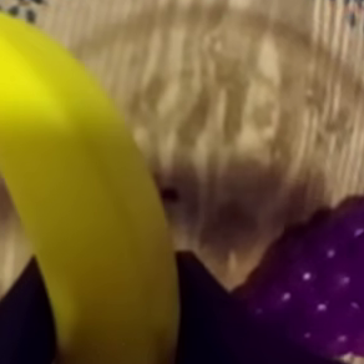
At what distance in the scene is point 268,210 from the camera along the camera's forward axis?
24.9 cm

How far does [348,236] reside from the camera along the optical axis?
0.208 metres

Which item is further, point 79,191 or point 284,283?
point 284,283

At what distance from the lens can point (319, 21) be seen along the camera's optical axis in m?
0.240

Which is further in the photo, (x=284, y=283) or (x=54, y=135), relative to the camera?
(x=284, y=283)

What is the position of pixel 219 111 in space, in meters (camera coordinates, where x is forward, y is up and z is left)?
(0.247, 0.036, -0.020)

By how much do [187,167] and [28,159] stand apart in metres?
0.155

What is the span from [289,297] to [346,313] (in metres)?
0.028

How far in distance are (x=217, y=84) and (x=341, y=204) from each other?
0.091 meters

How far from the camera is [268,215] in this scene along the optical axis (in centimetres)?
24.9

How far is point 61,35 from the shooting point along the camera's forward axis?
9.57 inches

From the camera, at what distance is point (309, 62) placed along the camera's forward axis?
0.794 feet

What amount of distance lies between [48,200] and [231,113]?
0.161m

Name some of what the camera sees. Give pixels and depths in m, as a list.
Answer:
- yellow banana [73, 227]: 0.101 m
- board [261, 77]: 0.244 m

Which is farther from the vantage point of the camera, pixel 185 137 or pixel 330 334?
pixel 185 137

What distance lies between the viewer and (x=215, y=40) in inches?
9.62

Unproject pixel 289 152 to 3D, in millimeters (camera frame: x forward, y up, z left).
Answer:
(246, 15, -56)

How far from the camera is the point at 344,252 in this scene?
206 millimetres
